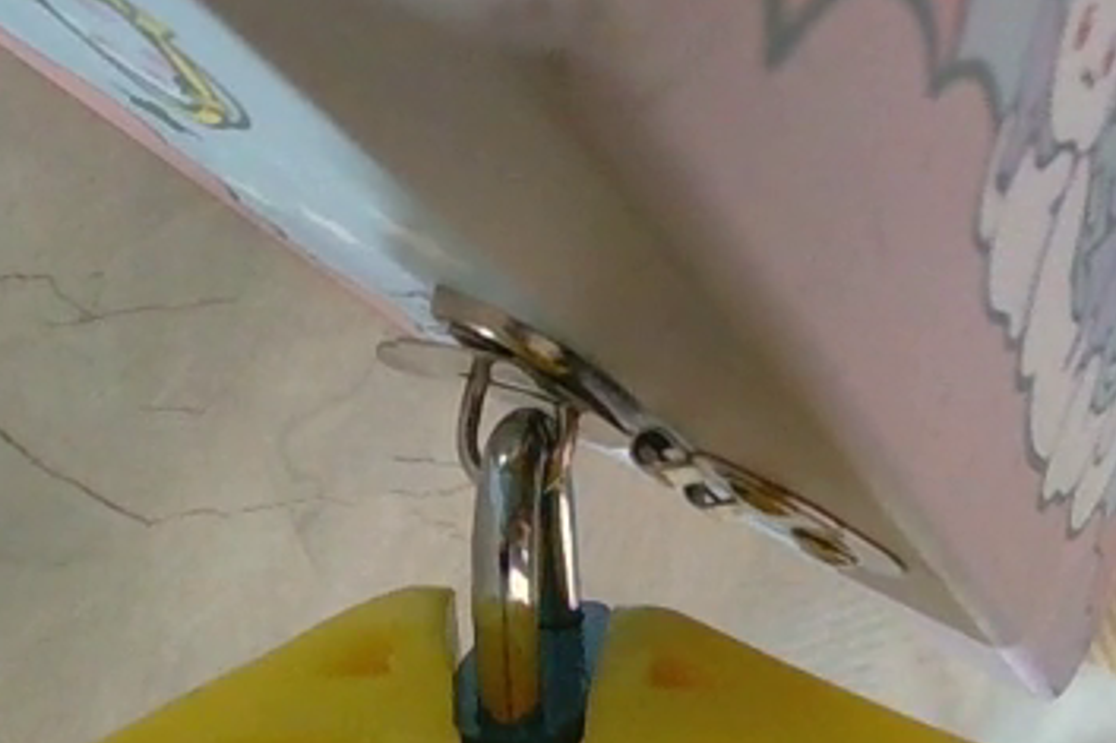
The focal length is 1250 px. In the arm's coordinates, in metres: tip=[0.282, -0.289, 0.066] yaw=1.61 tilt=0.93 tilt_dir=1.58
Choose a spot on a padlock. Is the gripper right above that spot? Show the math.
Padlock: at (523, 548)
Spot straight below the gripper: (128, 439)
Offset right in the image ≈ -0.007 m (measured in the arm's xy plane; from this camera angle, the point appears right of the landing spot)
Offset up in the image ≈ 0.020 m (measured in the arm's xy plane; from this camera angle, the point appears below the landing spot)
Image right, in the arm's axes = (cos(yaw), sin(yaw)) = (cos(1.61), sin(1.61)) = (-0.039, 0.999)
Image up, in the arm's axes = (-sin(yaw), cos(yaw)) = (-0.999, -0.039)
Move = offset right * image right + offset up * image up = -0.007 * (-0.039, 0.999) + 0.020 * (-0.999, -0.039) = (-0.020, -0.008) m
Target = tip + move = (0.282, -0.289) + (-0.020, -0.008) = (0.262, -0.297) m
Distance to move = sqrt((-0.020)^2 + (-0.008)^2) = 0.022 m
Lined up (within 0.02 m)? 0.022 >= 0.02, so no
